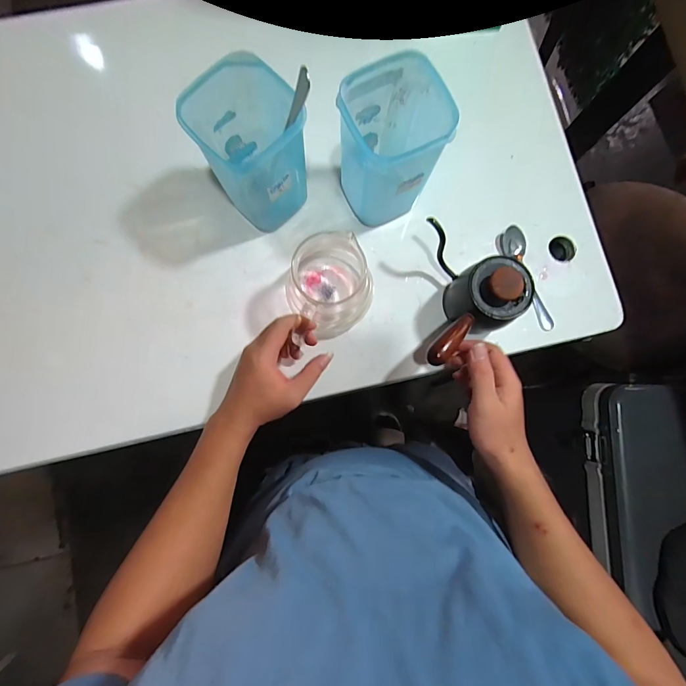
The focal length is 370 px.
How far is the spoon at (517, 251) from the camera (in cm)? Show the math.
Edge pixels: (509, 225), (545, 331)
Actual size parallel to the image plane ≈ 14.1 cm
Apparent size = √((545 - 509)² + (331 - 225)²) = 112 px
Depth = focal length · actual size / apparent size = 370 · 14.1 / 112 = 46.6 cm
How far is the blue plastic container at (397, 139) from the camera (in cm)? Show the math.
Edge pixels: (395, 53), (395, 219)
Actual size parallel to the image plane ≈ 18.6 cm
Apparent size = 219 - 53 = 166 px
Depth = focal length · actual size / apparent size = 370 · 18.6 / 166 = 41.5 cm
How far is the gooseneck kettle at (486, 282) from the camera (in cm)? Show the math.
Edge pixels: (434, 218), (434, 366)
Actual size parallel to the image plane ≈ 16.8 cm
Apparent size = 366 - 218 = 148 px
Depth = focal length · actual size / apparent size = 370 · 16.8 / 148 = 42.0 cm
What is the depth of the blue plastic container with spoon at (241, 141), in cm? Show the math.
Edge pixels: (209, 67), (302, 206)
Actual size parallel to the image plane ≈ 18.3 cm
Apparent size = √((302 - 209)² + (206 - 67)²) = 167 px
Depth = focal length · actual size / apparent size = 370 · 18.3 / 167 = 40.5 cm
